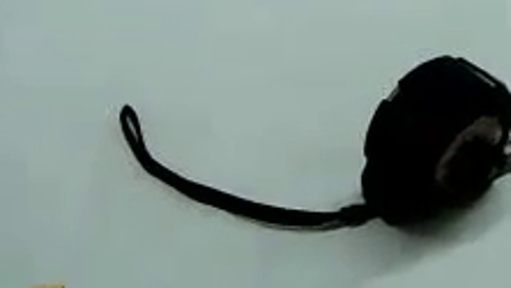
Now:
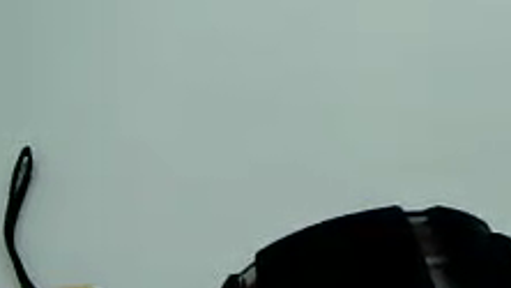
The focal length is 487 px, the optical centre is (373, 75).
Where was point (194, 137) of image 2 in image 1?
[245, 87]
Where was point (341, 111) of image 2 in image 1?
[330, 65]
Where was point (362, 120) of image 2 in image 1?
[345, 69]
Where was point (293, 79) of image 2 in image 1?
[288, 50]
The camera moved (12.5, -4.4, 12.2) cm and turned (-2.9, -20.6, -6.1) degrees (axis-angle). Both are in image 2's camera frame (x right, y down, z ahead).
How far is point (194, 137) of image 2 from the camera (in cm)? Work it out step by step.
Match in image 1: (245, 87)
Lens distortion: too large to triangulate
Depth ≈ 23.4 cm
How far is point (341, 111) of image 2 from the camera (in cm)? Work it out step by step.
Match in image 1: (330, 65)
Lens distortion: small
Corrected for the turn = (330, 65) rotated by (2.9, 20.6, 6.1) degrees = (511, 44)
Shift in x = 511 − 341 = 170 px
Pixels from centre = 511 − 373 = 138 px
Depth = (focal length × move right − pixels from centre × move ahead) ÷ shift = (487 × 12.5 − 138 × 12.2) ÷ 170 = (6087.5 − 1683.6) ÷ 170 = 4403.9 ÷ 170 = 25.9 cm
